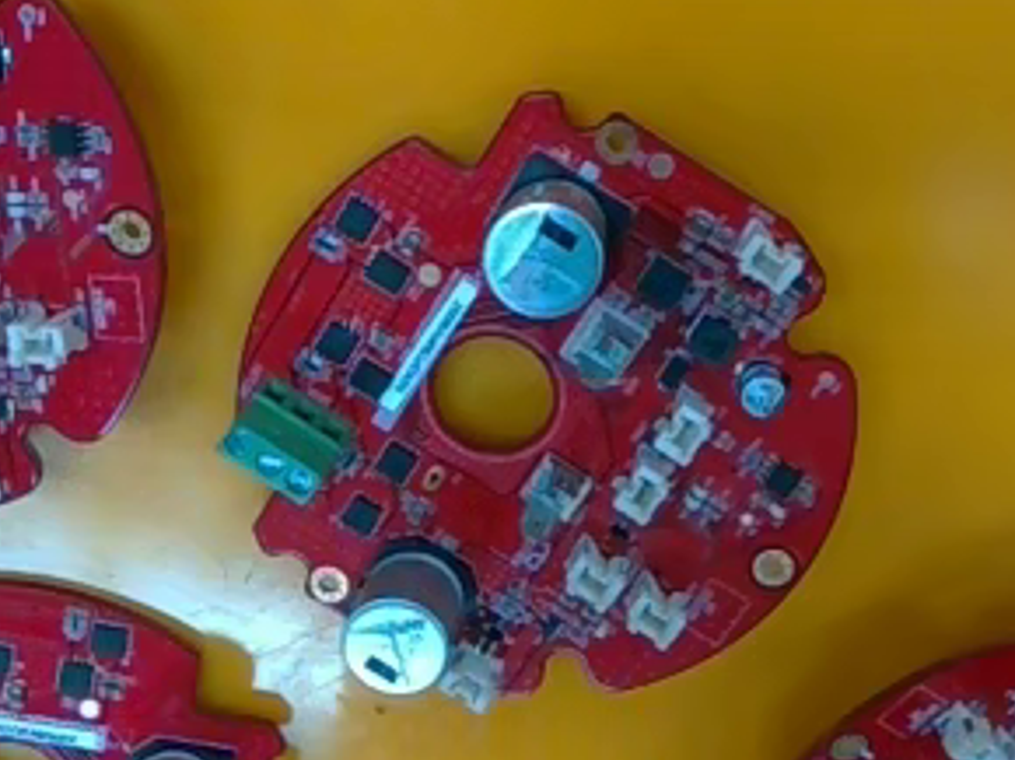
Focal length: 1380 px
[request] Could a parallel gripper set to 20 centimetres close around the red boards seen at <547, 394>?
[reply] Yes
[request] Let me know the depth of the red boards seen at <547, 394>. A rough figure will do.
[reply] Somewhere near 21 centimetres.
